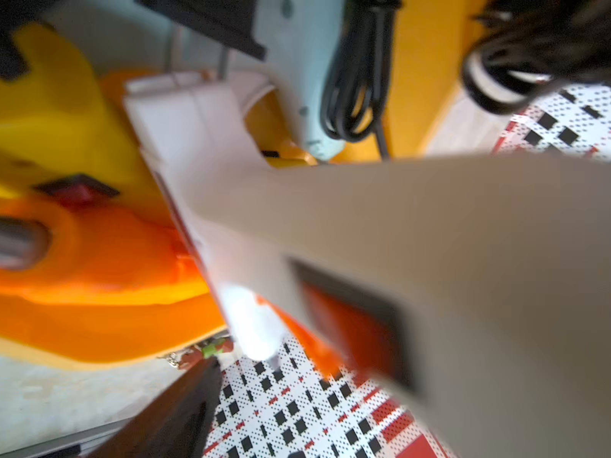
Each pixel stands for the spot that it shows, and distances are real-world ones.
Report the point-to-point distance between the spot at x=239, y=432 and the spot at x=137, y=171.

626 mm.

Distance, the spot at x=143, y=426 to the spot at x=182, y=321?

82 mm.

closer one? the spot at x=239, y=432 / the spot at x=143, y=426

The spot at x=143, y=426.

